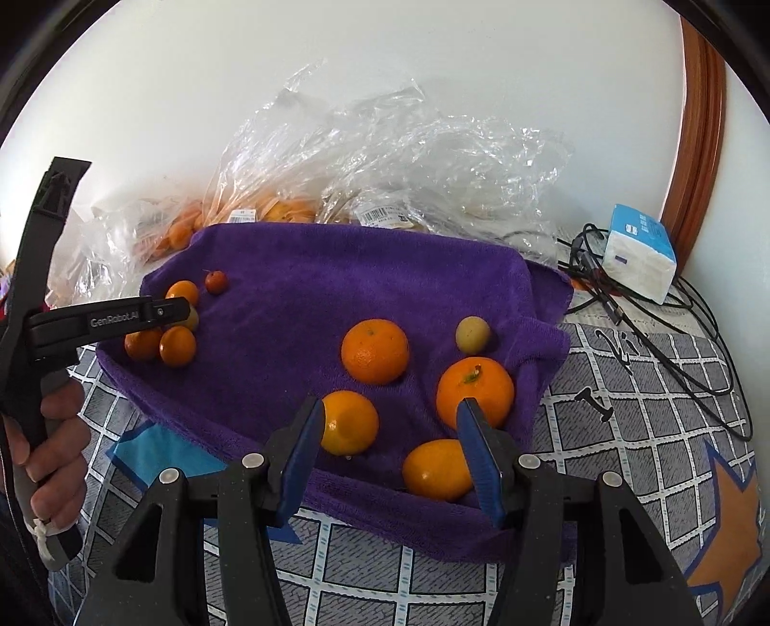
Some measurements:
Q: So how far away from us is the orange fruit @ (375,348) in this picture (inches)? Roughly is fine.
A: 7 inches
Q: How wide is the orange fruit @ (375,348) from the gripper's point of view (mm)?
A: 40 millimetres
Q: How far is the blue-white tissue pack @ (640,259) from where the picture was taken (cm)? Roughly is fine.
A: 22 centimetres
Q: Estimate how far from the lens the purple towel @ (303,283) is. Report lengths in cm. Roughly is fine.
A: 25 centimetres
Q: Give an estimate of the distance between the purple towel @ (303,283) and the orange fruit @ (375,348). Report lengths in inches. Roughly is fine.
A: 5 inches
